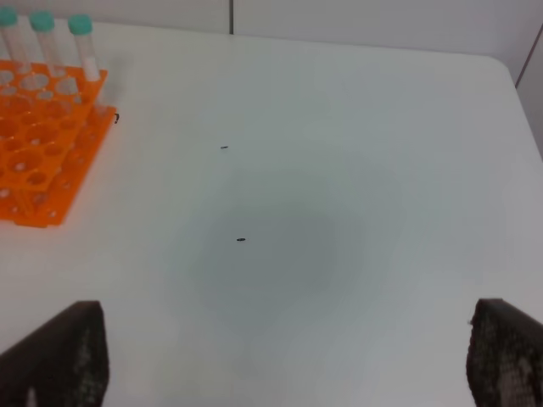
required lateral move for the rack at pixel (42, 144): left
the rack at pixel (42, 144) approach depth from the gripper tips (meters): 0.353
